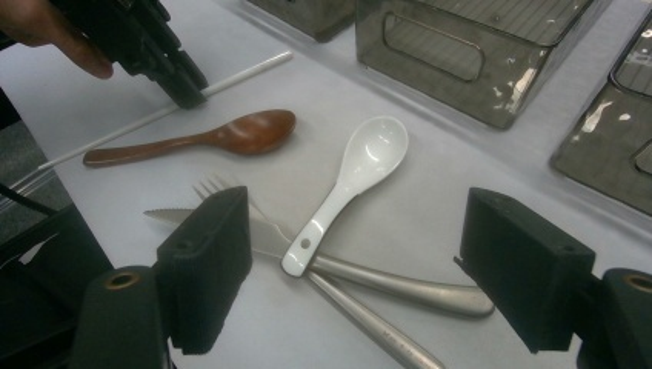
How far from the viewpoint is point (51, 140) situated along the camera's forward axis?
11.90 inches

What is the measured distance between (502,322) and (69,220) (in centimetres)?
38.3

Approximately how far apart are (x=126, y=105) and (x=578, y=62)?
16.26 inches

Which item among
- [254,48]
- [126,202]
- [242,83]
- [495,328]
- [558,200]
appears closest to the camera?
[495,328]

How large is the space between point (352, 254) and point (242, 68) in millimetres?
220

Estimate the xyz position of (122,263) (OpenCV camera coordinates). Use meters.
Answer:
(-0.141, 0.055, 0.230)

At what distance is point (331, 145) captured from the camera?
26.8 cm

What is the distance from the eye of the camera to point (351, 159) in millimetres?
242

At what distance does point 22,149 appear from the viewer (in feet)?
3.84

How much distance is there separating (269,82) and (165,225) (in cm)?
15.9

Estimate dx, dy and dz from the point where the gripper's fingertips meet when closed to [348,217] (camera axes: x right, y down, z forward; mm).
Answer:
(7, 16, 120)

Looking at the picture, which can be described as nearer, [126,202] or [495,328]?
[495,328]

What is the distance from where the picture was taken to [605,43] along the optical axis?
0.976 ft

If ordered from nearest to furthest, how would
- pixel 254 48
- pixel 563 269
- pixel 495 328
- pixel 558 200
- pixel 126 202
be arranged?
pixel 563 269, pixel 495 328, pixel 558 200, pixel 126 202, pixel 254 48

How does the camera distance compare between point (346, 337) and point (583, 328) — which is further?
point (346, 337)

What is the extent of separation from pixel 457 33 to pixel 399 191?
0.11 metres

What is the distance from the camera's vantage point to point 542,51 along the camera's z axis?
19.6cm

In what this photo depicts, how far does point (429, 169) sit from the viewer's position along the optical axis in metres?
0.25

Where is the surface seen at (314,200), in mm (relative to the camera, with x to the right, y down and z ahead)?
(-8, 12, 243)

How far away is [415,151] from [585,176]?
0.11 meters

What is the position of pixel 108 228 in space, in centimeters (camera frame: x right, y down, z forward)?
(-16.2, 3.3, 24.7)

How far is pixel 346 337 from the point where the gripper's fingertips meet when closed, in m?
0.11

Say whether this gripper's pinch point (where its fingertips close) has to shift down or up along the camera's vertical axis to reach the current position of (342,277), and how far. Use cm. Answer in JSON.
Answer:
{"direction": "down", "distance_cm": 5.0}

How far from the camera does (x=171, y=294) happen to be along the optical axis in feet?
0.22

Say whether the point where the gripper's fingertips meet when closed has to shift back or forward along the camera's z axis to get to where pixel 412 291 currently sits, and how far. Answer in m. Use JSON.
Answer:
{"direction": "forward", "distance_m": 0.082}

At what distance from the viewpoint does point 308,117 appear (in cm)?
28.6

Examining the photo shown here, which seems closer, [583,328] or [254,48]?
[583,328]
